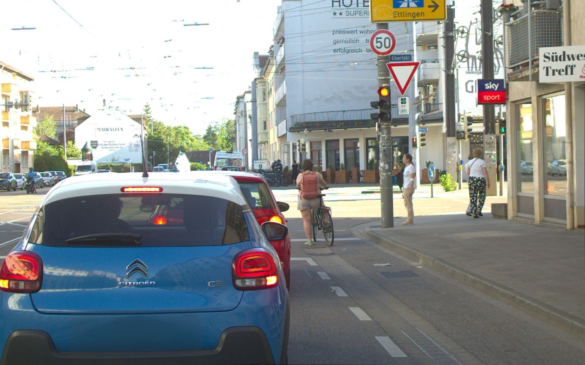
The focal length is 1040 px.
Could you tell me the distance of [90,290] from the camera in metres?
5.58

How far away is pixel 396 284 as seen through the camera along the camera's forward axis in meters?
13.4

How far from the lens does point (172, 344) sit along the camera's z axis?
18.1 ft

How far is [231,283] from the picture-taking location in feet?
18.7

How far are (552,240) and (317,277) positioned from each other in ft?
15.7

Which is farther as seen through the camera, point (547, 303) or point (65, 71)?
point (65, 71)

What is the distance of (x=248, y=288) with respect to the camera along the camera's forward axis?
575 cm

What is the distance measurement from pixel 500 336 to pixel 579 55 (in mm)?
9617

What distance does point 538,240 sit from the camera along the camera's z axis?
17.4 m

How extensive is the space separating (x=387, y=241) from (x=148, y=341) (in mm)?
14842

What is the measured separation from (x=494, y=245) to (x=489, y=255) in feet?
5.01

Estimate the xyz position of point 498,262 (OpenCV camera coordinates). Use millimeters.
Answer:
(2890, 1162, 14518)

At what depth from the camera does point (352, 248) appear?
19651 mm

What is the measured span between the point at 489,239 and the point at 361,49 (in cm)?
5685

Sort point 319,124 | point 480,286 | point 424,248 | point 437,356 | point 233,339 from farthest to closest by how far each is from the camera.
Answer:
point 319,124 > point 424,248 > point 480,286 > point 437,356 > point 233,339

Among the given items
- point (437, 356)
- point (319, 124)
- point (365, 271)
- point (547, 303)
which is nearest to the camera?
point (437, 356)

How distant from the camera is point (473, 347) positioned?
28.9 ft

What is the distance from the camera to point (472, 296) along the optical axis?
12.0m

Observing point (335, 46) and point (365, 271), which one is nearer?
point (365, 271)

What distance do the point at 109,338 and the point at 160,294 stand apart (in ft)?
1.15

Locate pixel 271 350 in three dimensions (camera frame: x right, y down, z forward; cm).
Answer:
(-10, 92, 563)

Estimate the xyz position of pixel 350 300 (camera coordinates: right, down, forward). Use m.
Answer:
(0.69, 1.41, 12.10)
